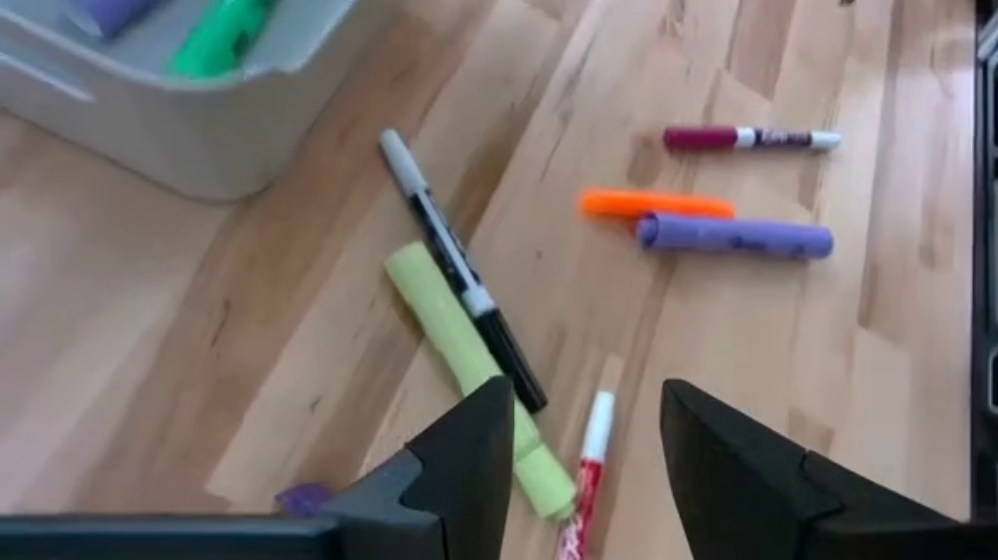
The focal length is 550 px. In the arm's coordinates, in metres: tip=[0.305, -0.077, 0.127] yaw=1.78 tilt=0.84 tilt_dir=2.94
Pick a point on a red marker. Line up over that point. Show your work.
Red marker: pixel (574, 528)
Spot straight below the gripper: (446, 475)
Error right in the picture ≈ 0.050 m
Error up in the picture ≈ -0.020 m
Picture right, in the arm's axes = (cos(yaw), sin(yaw)) = (cos(1.78), sin(1.78)) = (-0.208, 0.978)
Picture up, in the arm's axes = (-sin(yaw), cos(yaw)) = (-0.978, -0.208)
Move = error right × picture right + error up × picture up = 0.050 × (-0.208, 0.978) + (-0.020) × (-0.978, -0.208) = (0.009, 0.053) m
Goal = tip + move = (0.305, -0.077) + (0.009, 0.053) = (0.314, -0.024) m
Distance to move = √(0.009² + 0.053²) = 0.054 m
Lined up already (within 0.02 m)? 0.054 ≥ 0.02, so no
